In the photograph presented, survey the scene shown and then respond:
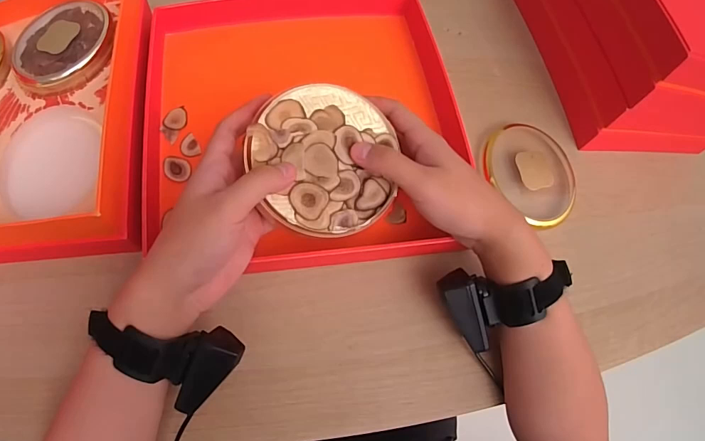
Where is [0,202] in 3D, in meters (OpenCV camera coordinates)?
(-0.320, -0.020, 0.307)

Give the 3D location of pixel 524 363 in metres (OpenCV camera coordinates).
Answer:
(0.145, 0.114, 0.326)

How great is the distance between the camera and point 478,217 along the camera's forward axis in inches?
12.16

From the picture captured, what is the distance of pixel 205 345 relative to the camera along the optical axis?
0.922ft

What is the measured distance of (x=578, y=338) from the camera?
12.49 inches

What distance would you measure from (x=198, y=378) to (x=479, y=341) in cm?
22.6

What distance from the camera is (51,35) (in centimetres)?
33.1

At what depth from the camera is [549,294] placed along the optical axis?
12.38 inches

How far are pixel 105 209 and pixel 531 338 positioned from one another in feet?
1.137

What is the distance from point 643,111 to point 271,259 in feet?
1.283

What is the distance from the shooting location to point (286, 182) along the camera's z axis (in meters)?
0.291

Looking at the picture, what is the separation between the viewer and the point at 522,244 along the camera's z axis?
0.312 metres

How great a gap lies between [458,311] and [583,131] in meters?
0.286

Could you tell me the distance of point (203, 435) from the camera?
32.5 cm

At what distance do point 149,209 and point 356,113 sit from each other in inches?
7.39

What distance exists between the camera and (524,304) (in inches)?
12.41

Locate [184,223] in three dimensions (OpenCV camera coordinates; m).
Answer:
(-0.106, 0.001, 0.263)
